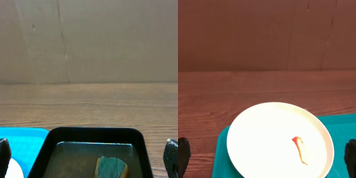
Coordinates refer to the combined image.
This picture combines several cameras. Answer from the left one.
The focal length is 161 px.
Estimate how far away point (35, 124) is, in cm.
42.2
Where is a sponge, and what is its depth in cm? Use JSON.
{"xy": [111, 166], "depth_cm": 25.5}
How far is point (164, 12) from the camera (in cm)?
48.3
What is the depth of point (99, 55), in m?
0.57
